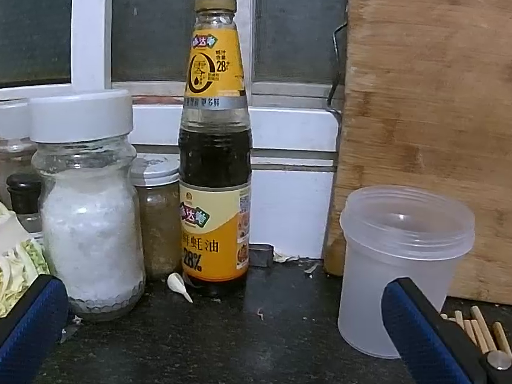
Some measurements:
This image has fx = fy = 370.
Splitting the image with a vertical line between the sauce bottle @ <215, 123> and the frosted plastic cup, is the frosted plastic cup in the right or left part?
right

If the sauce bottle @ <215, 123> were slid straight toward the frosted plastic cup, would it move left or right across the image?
right

